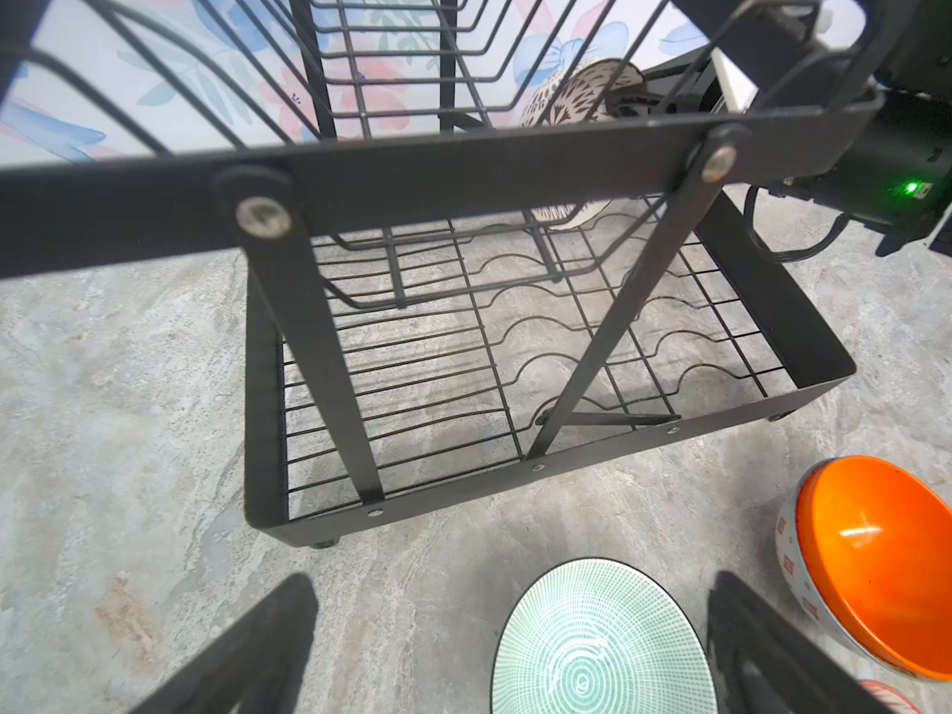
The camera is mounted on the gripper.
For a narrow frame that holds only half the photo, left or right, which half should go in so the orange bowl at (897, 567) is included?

Right

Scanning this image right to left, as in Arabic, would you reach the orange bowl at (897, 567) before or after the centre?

Before

